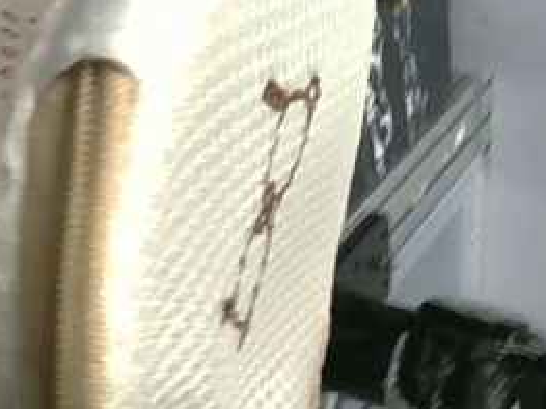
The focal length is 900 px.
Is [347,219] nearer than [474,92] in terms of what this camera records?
Yes

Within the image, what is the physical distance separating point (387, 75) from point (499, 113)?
18.2cm

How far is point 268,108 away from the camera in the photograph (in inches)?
6.16

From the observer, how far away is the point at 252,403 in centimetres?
17.3

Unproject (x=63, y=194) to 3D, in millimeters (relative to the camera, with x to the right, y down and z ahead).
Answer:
(-28, -1, 117)

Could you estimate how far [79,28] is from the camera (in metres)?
0.116

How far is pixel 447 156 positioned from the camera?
70.7cm

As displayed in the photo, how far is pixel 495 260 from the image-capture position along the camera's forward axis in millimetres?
805

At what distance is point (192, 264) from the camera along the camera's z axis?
0.140 metres

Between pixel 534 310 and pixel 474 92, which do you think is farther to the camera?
pixel 534 310

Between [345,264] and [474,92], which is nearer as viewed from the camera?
[345,264]

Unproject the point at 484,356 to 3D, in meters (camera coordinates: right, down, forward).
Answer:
(0.106, 0.078, 0.469)

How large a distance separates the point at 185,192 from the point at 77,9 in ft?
0.102

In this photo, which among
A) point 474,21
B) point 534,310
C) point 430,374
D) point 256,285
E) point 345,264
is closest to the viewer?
point 256,285

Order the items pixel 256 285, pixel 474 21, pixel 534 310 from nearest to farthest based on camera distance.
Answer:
pixel 256 285, pixel 474 21, pixel 534 310

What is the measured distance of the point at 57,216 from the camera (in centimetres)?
11.8

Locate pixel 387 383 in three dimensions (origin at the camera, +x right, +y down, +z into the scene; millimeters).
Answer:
(63, 100, 507)

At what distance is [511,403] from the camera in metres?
0.469

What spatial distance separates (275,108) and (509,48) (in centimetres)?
57.7

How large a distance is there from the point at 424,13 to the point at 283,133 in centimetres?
47.4

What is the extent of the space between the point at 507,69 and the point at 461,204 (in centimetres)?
10.8

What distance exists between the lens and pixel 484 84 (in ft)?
2.389

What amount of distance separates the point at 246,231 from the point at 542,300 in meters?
0.688
